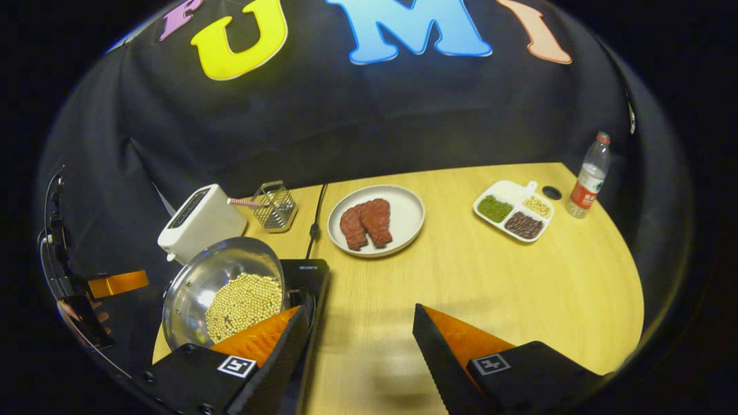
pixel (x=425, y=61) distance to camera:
0.400 meters.
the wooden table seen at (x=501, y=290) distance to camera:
0.280 meters.
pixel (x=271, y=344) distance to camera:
0.085 meters.
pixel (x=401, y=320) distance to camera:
0.290 meters.
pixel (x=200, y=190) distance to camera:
0.479 meters.
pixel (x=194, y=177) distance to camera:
0.602 meters.
